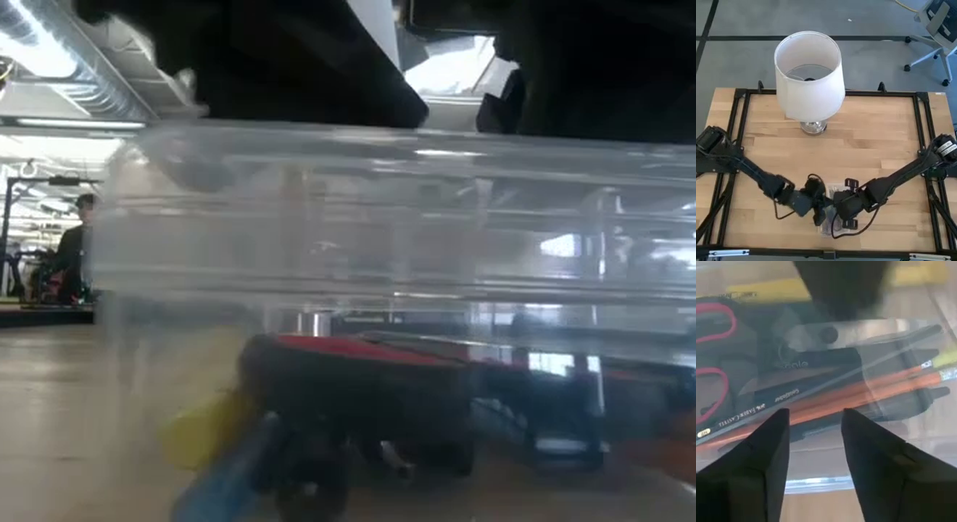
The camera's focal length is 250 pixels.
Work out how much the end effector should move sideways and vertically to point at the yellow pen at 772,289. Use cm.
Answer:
left by 2.6 centimetres, up by 5.5 centimetres
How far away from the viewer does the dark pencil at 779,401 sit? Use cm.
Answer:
15.4 centimetres
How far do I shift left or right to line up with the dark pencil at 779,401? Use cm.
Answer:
left by 2.0 centimetres
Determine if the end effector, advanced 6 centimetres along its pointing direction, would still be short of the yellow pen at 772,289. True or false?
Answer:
true
